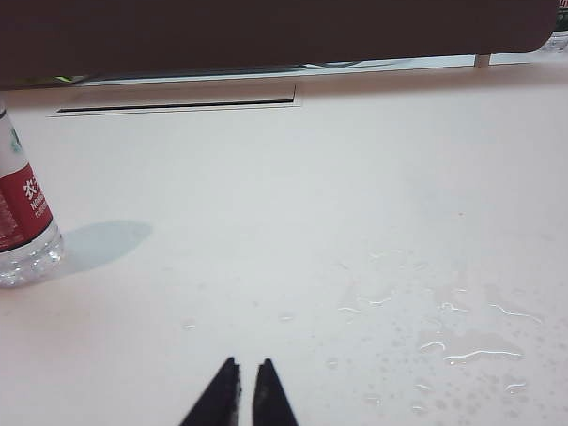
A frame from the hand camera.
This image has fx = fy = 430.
Operator: I'd like the distance from the camera to the spot at pixel column 180, row 264. Measure in cm. Answer in a sentence.
Robot: The spot at pixel column 180, row 264 lies at roughly 35 centimetres from the camera.
Operator: Could you estimate how far the spot at pixel column 109, row 2 is from the camera (cm)? Answer in a sentence.
Robot: Relative to the camera, the spot at pixel column 109, row 2 sits at a depth of 69 centimetres.
Operator: Let me know the depth of the spot at pixel column 172, row 113. Measure in cm. Answer in a sentence.
Robot: As far as I can tell, the spot at pixel column 172, row 113 is 64 centimetres from the camera.
Operator: Camera distance of the spot at pixel column 100, row 201 (cm)? Answer in a sentence.
Robot: From the lens, the spot at pixel column 100, row 201 is about 44 centimetres away.
Operator: Compared with the spot at pixel column 181, row 390, is the spot at pixel column 258, row 104 closer to the camera?
Robot: No.
Operator: Can you tell how far the spot at pixel column 25, row 258 is from the camera (cm)? Answer in a sentence.
Robot: The picture puts the spot at pixel column 25, row 258 at a depth of 33 centimetres.
